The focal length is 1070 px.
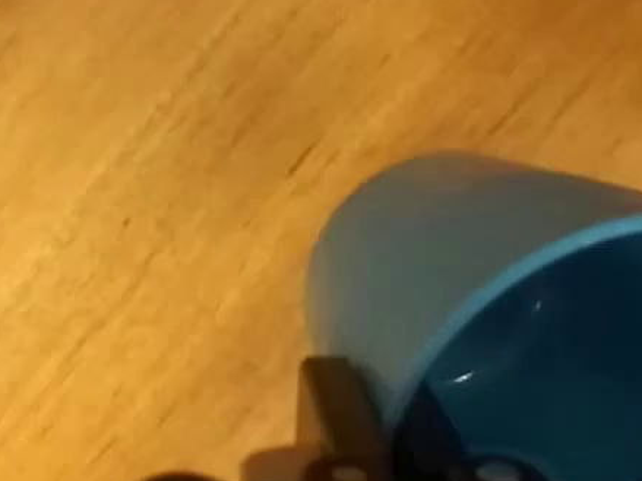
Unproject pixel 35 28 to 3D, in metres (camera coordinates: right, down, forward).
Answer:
(-0.068, -0.051, 0.253)

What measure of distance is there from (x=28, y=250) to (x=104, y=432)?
56mm

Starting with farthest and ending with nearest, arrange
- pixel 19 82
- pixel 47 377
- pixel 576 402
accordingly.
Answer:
pixel 47 377
pixel 19 82
pixel 576 402

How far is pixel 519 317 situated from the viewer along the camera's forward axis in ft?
0.760

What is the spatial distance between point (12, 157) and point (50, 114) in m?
0.014

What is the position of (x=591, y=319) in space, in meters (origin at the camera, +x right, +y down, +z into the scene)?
(0.052, 0.016, 0.220)

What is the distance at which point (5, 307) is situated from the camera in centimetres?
26.9

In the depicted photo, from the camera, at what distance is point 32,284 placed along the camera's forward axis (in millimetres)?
270

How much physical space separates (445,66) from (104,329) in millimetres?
110

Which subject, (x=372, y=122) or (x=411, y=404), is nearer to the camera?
(x=411, y=404)

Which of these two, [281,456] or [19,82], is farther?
[19,82]

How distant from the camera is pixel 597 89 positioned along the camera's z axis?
0.294 metres

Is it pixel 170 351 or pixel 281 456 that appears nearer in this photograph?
pixel 281 456

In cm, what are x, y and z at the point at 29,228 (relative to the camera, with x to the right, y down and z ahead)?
(-7.4, -0.3, 26.6)

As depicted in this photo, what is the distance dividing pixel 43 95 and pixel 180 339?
74 mm

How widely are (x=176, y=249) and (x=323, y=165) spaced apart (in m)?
0.044

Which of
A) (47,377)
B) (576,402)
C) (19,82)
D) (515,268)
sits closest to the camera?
(515,268)

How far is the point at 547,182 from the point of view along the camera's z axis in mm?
177

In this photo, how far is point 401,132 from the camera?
284 mm

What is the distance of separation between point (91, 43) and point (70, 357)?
0.082 metres

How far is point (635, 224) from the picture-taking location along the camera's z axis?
0.150 m

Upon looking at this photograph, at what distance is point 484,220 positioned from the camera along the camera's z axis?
0.543 ft

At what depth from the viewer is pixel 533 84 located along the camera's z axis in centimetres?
28.9
